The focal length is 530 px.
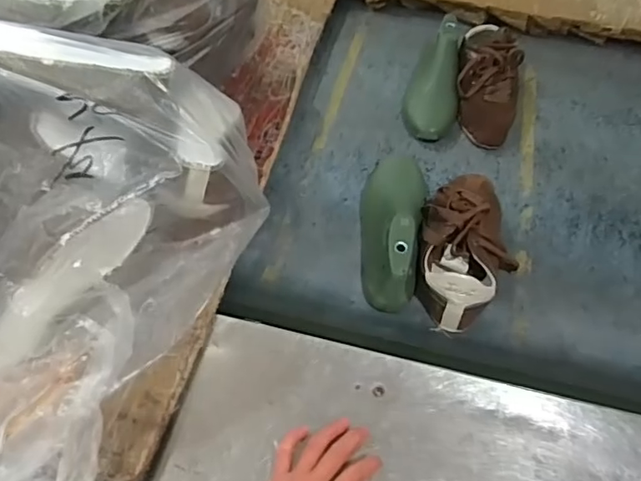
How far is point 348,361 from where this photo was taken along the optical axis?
1.954ft

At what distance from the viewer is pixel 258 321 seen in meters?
0.64

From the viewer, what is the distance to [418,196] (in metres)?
0.70

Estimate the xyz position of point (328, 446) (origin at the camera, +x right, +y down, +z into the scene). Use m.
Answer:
(0.009, 0.198, 0.524)

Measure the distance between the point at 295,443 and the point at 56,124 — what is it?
1.268 ft

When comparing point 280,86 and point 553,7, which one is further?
point 553,7

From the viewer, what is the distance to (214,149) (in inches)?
21.49

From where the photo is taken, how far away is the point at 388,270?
61.5 centimetres

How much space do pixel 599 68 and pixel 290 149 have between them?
0.57 meters

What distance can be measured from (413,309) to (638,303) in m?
0.28

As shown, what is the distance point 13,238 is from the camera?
497 mm

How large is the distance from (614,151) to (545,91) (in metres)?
0.16

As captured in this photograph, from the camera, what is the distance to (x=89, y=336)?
1.842ft

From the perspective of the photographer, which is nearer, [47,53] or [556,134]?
[47,53]

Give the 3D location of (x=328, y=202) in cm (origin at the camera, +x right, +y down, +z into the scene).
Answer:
(1.3, -5.5, 75.6)

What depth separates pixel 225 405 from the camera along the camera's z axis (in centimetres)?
57.0

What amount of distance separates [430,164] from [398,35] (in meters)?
0.32

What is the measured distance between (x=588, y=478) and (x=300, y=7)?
832 mm

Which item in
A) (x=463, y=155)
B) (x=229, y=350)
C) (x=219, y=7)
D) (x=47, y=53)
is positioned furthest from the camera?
(x=463, y=155)

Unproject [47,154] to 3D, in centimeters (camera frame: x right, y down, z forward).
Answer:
(-25.7, -8.2, 51.2)

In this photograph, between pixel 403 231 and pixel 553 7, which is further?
pixel 553 7

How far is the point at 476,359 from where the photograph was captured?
2.041 feet

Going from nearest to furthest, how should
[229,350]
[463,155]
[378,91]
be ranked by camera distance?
[229,350] < [463,155] < [378,91]
